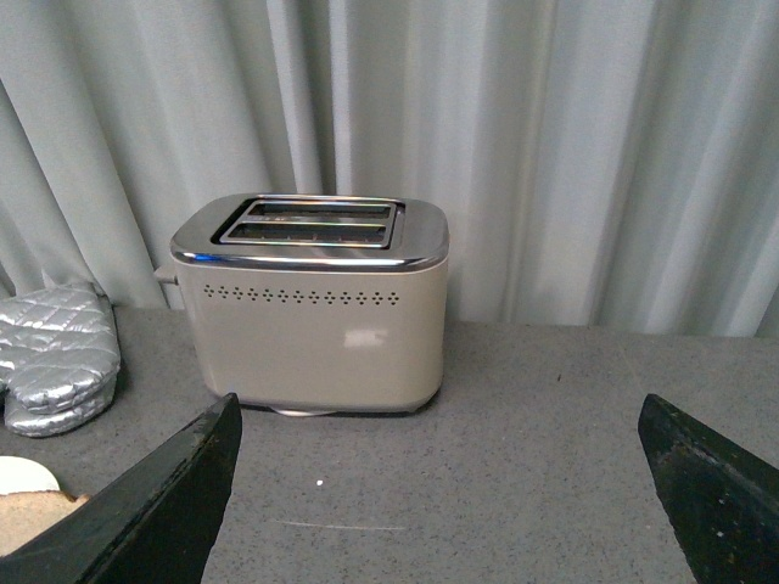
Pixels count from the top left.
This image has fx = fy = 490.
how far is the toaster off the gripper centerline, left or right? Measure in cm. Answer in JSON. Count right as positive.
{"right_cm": -7.3}
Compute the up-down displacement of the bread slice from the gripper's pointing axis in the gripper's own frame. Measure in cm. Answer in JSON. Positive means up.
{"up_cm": -27.1}
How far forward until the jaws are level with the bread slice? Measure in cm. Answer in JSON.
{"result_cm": 16.8}
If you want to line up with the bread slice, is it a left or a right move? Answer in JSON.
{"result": "left"}
